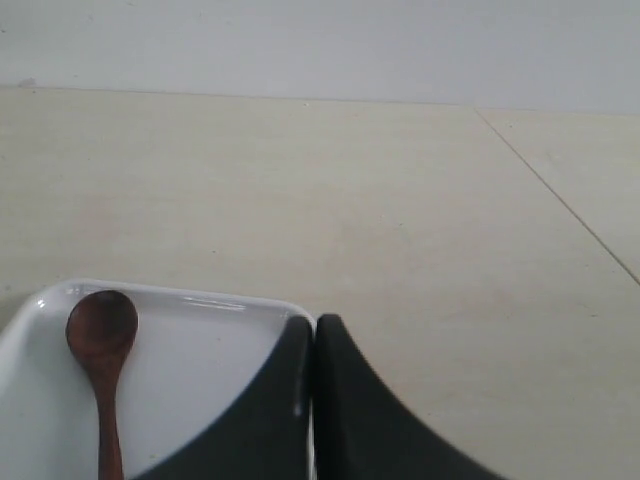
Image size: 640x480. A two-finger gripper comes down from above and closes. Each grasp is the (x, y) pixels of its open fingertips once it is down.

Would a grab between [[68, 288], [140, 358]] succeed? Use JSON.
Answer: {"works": false, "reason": "slips"}

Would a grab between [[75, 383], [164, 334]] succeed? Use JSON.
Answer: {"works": false, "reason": "slips"}

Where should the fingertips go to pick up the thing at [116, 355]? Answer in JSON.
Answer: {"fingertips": [[47, 351], [156, 320]]}

